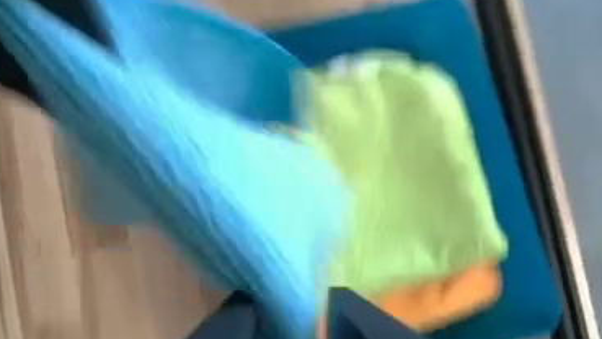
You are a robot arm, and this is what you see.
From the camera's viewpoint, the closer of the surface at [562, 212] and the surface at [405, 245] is the surface at [405, 245].
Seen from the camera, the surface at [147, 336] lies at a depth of 14.8 inches.
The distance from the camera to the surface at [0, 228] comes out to 14.3 inches.
